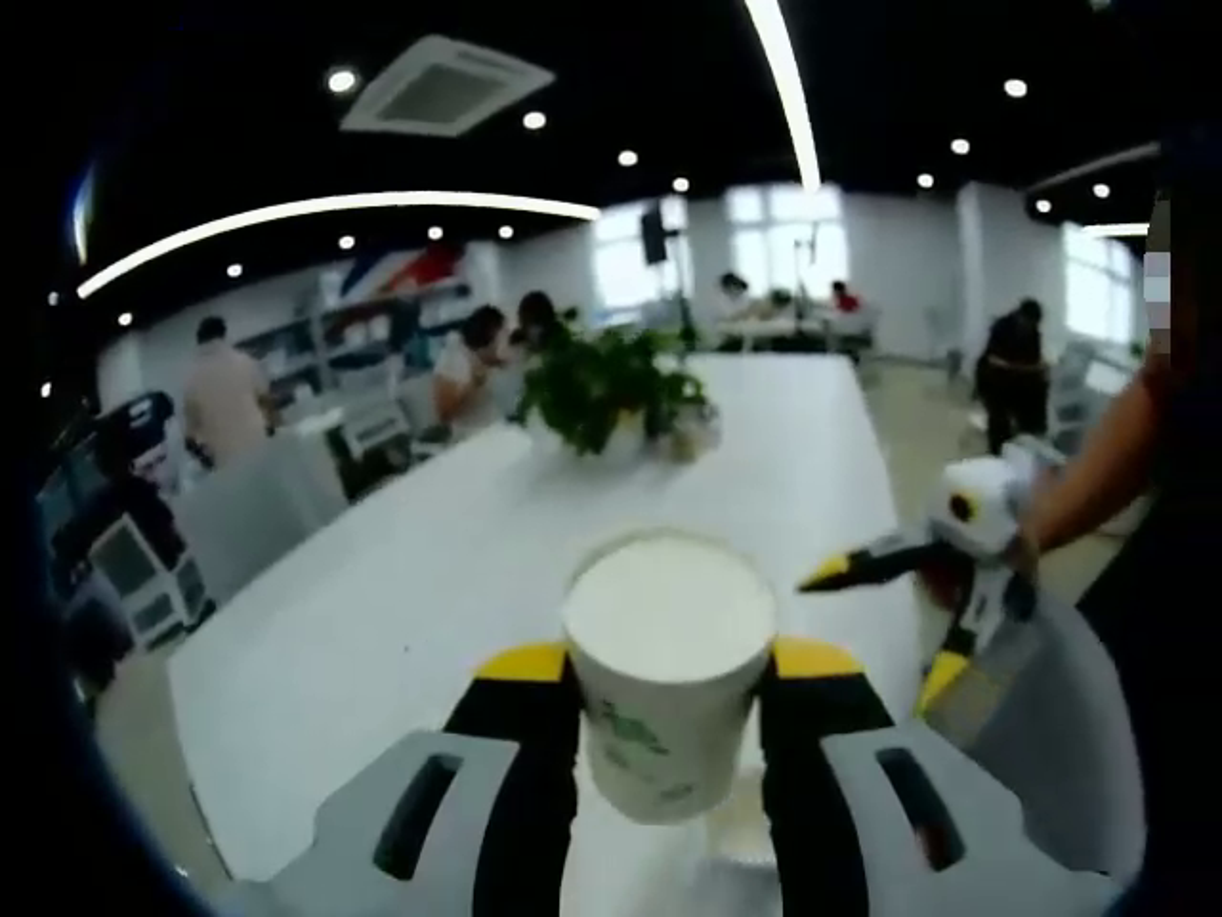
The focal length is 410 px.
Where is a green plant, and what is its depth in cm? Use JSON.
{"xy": [587, 383], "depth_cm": 72.4}
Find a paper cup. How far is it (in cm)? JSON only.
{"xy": [669, 612], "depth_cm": 8.7}
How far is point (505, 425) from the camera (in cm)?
131.0
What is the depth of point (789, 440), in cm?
92.6
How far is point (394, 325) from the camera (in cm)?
424.6
